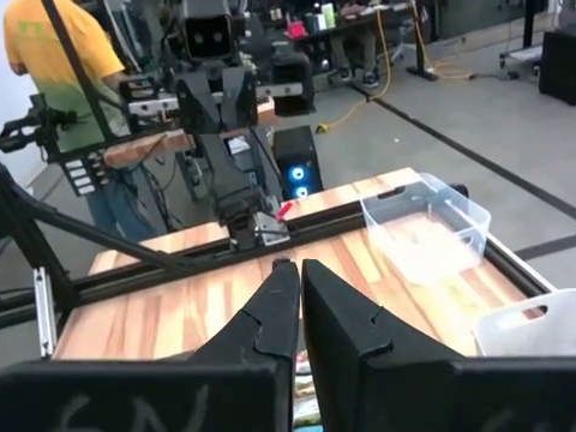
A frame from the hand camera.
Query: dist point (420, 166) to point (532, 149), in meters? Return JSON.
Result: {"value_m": 0.71}
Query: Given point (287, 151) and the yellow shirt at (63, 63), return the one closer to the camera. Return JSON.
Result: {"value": "yellow shirt at (63, 63)"}
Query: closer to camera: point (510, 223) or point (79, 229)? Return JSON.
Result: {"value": "point (79, 229)"}
